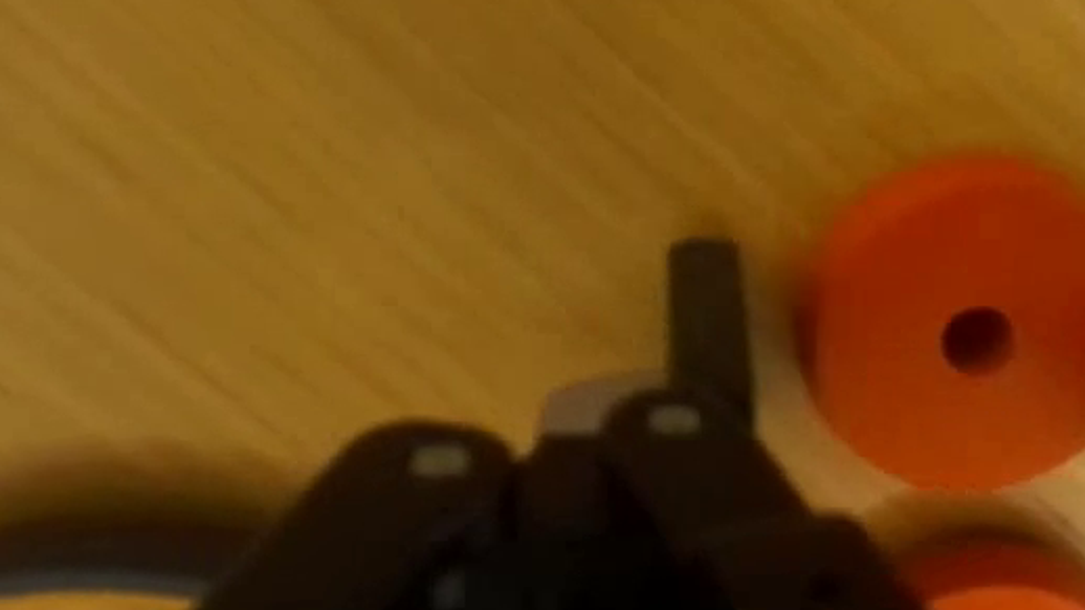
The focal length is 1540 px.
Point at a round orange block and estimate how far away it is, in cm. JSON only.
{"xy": [968, 313], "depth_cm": 16.5}
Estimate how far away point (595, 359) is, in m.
0.169
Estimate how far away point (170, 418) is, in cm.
16.9
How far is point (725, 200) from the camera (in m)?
0.164
